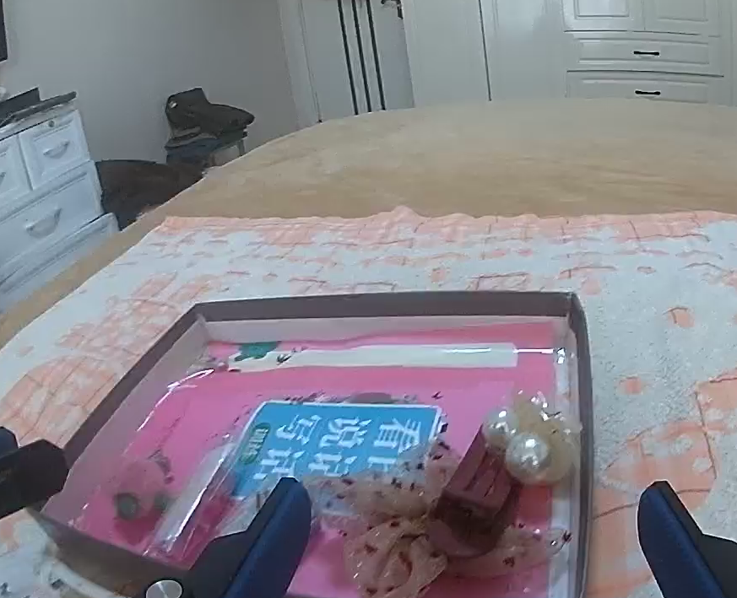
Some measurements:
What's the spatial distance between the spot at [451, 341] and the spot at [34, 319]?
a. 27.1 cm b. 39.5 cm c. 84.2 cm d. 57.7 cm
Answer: d.
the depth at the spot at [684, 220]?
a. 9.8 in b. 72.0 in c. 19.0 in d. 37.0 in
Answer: c.
